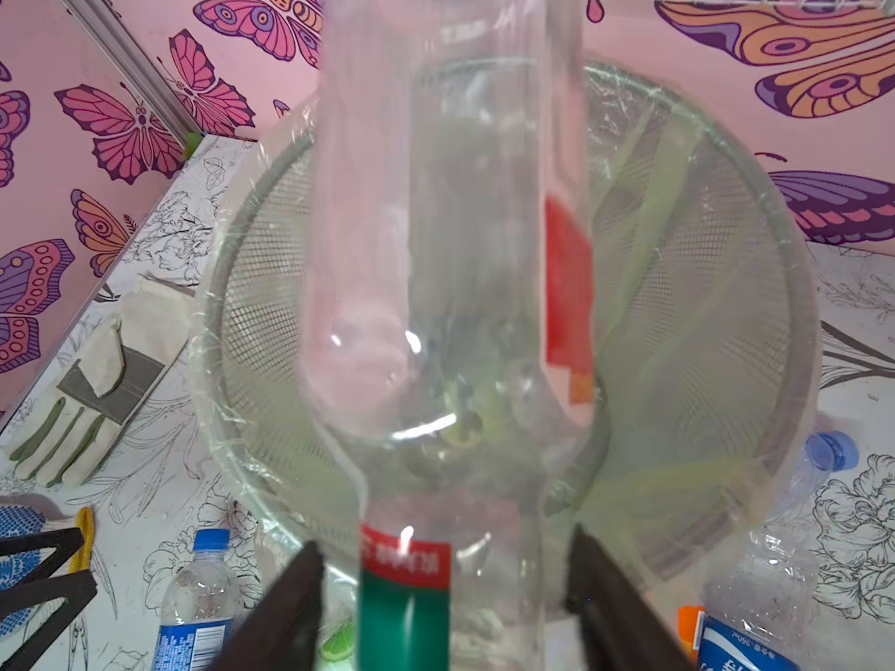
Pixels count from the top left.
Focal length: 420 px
Q: Determine whether the colourful blue label @ column 190, row 660 is within 1.2 in of the end-effector fingertips. Yes or no?
A: no
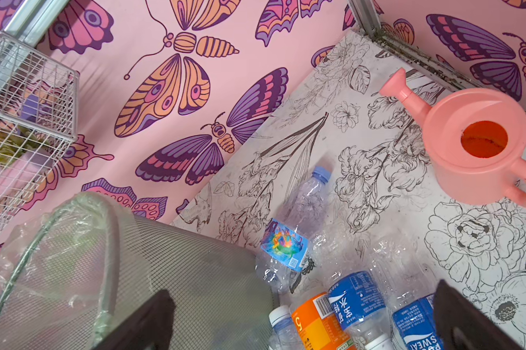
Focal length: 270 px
Q: Determine whether the barcode label @ column 322, row 304 is within 6.5 in of the end-effector fingertips. Yes or no?
A: no
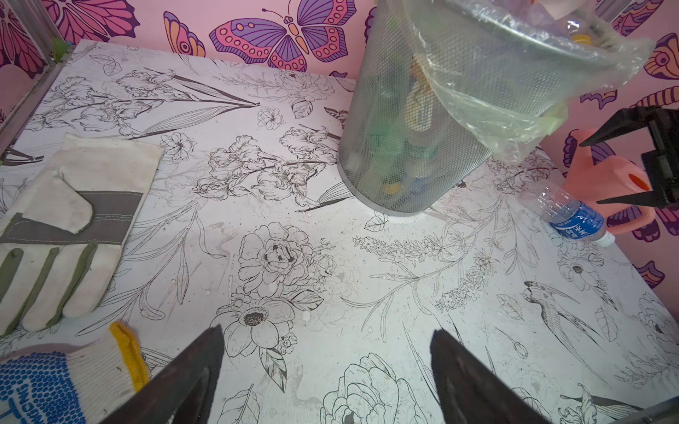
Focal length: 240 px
Q: Determine whether the grey-and-white work glove @ column 67, row 223 is within 30 in of the end-effector fingertips. Yes or no?
A: yes
